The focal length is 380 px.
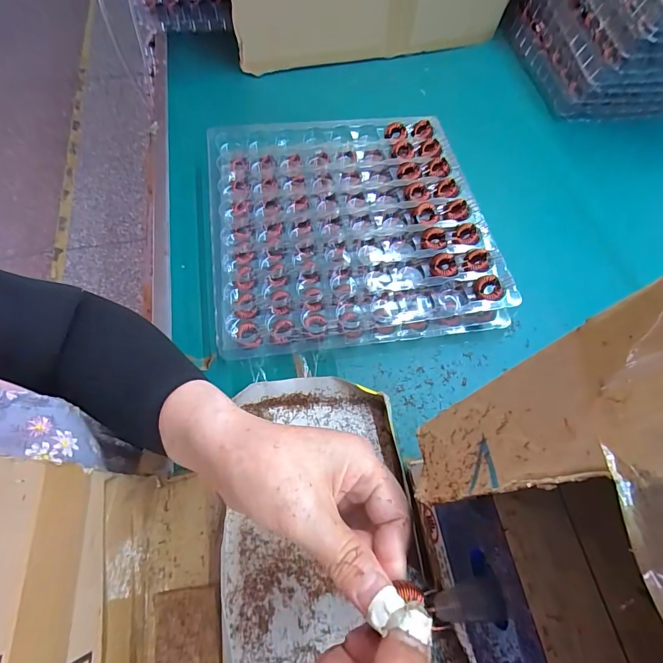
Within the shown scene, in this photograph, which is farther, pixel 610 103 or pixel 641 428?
pixel 610 103

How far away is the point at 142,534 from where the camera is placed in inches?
11.13

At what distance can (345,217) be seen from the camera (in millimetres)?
417

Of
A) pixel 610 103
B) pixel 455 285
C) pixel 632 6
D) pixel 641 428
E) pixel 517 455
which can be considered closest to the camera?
pixel 641 428

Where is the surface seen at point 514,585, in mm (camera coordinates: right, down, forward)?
(72, 100, 148)

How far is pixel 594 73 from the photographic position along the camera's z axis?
1.647 ft

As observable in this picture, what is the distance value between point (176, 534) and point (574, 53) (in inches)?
29.83

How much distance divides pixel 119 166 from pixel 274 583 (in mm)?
1678

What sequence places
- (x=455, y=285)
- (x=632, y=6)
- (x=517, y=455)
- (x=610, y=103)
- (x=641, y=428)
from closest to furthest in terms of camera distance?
(x=641, y=428) → (x=517, y=455) → (x=455, y=285) → (x=632, y=6) → (x=610, y=103)

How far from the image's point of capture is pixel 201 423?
0.22 metres

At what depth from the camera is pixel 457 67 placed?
0.62 metres

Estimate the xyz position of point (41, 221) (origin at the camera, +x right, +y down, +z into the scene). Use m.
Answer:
(-1.124, -0.425, 1.457)

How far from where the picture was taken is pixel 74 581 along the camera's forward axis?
20.2 cm

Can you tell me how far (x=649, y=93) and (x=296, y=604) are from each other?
75.1 centimetres

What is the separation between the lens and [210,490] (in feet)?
1.03

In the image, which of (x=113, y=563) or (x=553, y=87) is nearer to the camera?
(x=113, y=563)

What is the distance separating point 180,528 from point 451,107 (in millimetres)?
693

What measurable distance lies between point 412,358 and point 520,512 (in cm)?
22.8

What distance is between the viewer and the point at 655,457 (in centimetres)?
10.7

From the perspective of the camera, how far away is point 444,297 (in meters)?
0.37

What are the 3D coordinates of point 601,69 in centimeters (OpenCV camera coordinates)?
(35.3, -34.3, 49.1)

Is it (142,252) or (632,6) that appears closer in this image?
(632,6)

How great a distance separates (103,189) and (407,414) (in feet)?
5.01
